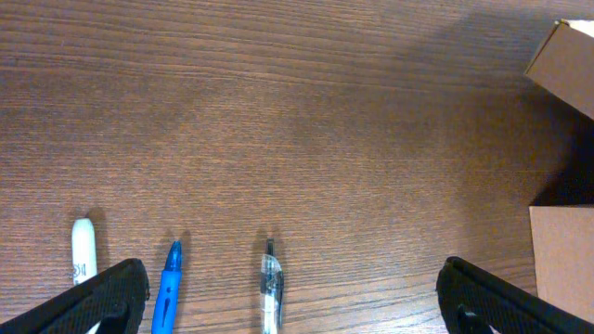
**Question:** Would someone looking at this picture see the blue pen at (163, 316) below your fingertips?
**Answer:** Yes.

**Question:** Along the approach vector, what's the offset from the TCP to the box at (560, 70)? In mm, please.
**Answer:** Approximately 142 millimetres.

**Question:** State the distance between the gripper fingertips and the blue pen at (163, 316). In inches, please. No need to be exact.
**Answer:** 5 inches from the fingertips.

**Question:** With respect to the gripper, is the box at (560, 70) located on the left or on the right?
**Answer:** Pretty sure it's right.

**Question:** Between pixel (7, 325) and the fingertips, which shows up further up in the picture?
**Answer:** In the picture, the fingertips appear further up.

